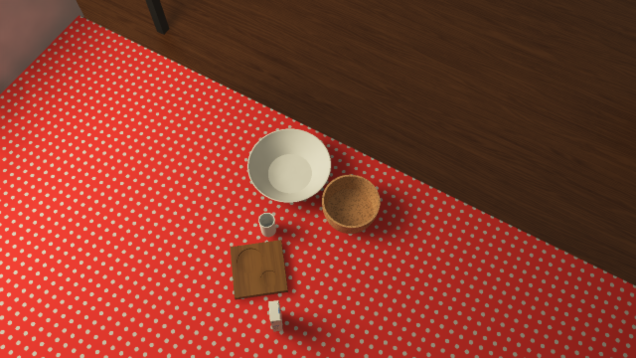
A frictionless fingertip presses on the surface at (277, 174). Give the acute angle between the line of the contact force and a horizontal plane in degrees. 90°
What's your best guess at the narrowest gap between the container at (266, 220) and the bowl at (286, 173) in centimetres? 3.1 centimeters
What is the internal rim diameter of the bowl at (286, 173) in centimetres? 16.5 centimeters
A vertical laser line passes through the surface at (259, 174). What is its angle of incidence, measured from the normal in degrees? 46°
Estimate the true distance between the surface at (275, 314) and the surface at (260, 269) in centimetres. 13.0 centimeters
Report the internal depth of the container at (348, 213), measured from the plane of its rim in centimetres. 4.7 centimeters
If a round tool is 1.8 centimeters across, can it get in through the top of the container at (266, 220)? Yes
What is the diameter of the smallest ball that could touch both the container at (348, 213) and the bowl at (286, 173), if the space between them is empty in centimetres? 0.7 centimeters
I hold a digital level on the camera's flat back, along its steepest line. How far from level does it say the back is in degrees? 27°
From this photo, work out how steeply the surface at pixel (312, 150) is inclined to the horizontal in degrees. 46°
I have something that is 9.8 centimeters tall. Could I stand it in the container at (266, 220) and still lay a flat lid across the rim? No
